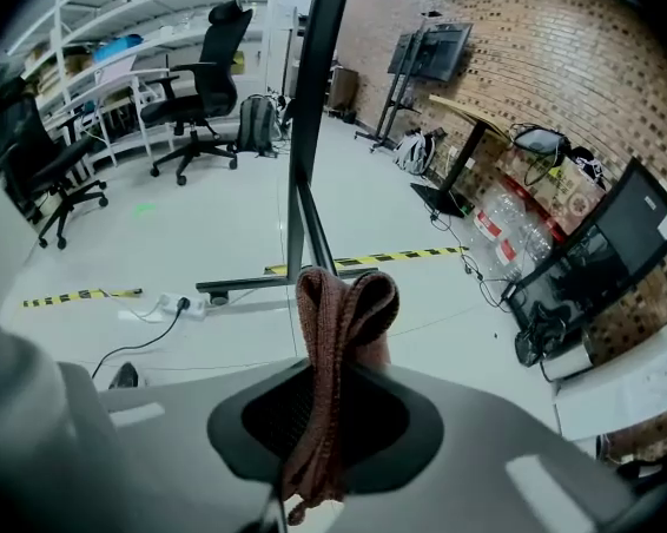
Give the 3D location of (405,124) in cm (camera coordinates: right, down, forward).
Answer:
(89.2, -174.2, 178.6)

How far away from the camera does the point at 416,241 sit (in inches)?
34.95

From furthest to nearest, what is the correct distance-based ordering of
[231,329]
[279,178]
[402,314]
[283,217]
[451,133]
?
[451,133]
[279,178]
[283,217]
[402,314]
[231,329]

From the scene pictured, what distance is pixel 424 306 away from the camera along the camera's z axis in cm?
63.7

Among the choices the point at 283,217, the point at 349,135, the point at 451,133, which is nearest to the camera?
the point at 283,217

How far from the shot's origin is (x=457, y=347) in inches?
21.75

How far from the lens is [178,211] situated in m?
0.67

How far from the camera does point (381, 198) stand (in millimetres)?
1090

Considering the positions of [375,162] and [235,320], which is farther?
[375,162]

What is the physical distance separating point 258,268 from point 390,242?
597 millimetres

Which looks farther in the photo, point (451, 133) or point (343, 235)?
point (451, 133)

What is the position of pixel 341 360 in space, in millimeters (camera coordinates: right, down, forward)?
(4, 52, 92)

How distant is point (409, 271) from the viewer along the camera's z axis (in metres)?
0.73

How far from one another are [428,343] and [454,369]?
0.14 meters

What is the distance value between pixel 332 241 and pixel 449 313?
1.870ft

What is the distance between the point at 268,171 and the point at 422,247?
1.03 meters

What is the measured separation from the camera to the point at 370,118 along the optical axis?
2441 mm

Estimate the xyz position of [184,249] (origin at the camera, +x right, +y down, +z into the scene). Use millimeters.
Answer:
(-570, -71, 561)

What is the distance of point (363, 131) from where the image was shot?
2.52 meters

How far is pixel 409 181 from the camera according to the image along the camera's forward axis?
1.45 metres

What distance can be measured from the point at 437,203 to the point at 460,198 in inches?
15.98

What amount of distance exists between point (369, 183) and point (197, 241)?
3.644 ft

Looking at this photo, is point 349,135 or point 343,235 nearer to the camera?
point 343,235
